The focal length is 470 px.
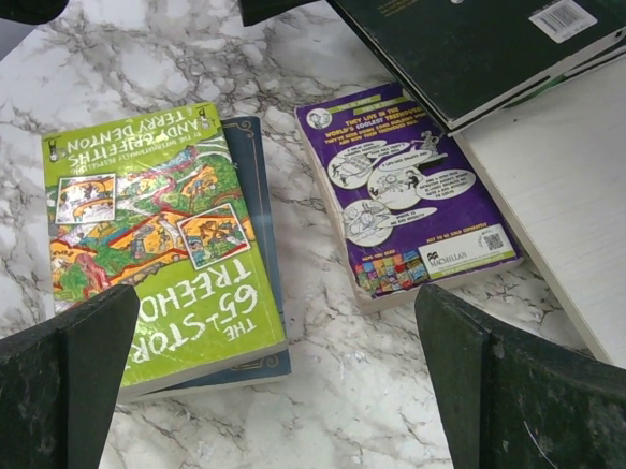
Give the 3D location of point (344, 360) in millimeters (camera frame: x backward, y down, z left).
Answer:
(-364, 98, -24)

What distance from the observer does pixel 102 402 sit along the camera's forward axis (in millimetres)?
118

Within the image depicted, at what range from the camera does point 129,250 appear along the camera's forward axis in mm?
297

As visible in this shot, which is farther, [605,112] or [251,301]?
[605,112]

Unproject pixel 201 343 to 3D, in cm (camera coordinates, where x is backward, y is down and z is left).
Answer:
(-27.3, 6.5, 6.6)

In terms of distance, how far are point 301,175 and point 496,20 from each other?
201 millimetres

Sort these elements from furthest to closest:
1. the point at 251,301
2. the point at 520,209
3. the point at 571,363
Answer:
the point at 520,209 > the point at 251,301 > the point at 571,363

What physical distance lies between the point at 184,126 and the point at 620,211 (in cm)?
30.9

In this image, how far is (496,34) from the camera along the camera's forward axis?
0.35 metres

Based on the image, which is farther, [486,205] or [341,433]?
[486,205]

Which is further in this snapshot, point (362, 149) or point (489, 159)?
point (362, 149)

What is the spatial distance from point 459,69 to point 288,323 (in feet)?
0.77

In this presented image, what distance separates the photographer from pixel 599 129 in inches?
13.46

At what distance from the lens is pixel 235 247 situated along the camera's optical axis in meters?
0.30

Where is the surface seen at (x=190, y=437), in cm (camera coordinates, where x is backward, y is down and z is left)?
(-35.6, 15.8, 9.5)

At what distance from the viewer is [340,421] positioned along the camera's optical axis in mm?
346

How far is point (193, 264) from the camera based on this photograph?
296 mm

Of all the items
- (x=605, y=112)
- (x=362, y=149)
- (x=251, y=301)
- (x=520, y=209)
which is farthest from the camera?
(x=362, y=149)

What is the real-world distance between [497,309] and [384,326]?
87mm

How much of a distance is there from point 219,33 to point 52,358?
0.51 meters

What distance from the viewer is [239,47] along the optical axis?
1.704 ft

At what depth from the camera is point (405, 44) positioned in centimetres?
35.9

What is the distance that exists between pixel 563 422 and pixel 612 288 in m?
0.27
